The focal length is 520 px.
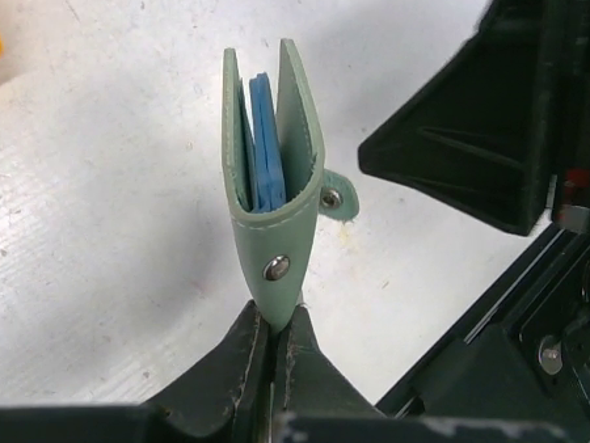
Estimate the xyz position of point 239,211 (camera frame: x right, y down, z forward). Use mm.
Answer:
(-11, -2, 103)

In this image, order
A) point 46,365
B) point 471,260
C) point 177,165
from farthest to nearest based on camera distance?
point 471,260
point 177,165
point 46,365

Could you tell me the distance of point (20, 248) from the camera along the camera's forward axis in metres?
0.24

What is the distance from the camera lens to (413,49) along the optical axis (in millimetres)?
365

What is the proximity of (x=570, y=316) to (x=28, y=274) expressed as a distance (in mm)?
378

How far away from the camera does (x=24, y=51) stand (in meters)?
0.25

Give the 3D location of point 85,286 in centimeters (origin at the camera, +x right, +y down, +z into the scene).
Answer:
(-10.2, 3.2, 24.9)

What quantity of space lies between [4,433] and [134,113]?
25.7cm

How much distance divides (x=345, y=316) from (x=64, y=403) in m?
0.16

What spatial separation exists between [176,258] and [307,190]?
18.4cm

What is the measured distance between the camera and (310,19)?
328mm

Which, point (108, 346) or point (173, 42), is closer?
point (108, 346)

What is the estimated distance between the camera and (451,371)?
0.35 m

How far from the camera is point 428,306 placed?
34.5cm

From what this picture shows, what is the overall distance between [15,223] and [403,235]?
227 millimetres

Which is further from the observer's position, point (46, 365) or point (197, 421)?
point (46, 365)

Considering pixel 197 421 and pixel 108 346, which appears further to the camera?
pixel 108 346

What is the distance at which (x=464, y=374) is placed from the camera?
0.35 metres

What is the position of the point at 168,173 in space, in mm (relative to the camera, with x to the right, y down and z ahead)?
(-67, -25, 275)

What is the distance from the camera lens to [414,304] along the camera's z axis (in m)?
0.34

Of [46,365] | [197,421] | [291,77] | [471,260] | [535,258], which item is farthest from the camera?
[535,258]

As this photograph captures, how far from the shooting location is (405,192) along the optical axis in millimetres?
347

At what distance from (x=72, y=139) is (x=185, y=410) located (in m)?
0.21
